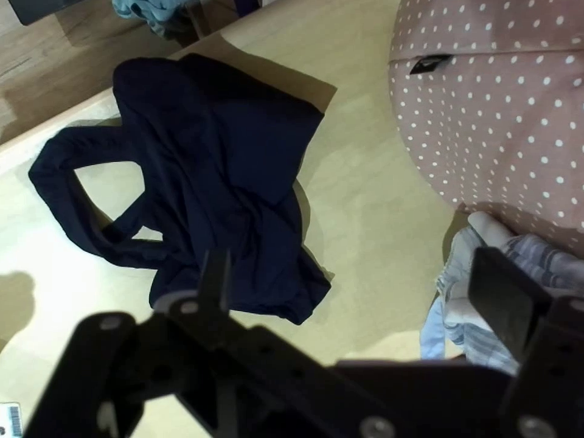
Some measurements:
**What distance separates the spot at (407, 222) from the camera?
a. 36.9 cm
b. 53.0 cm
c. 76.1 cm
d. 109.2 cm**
b.

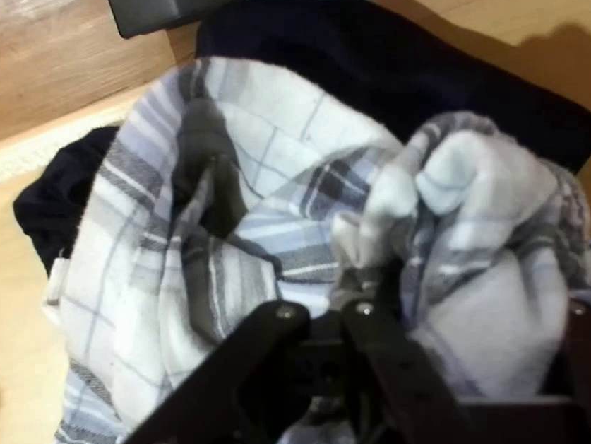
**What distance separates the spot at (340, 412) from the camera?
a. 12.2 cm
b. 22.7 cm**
a.

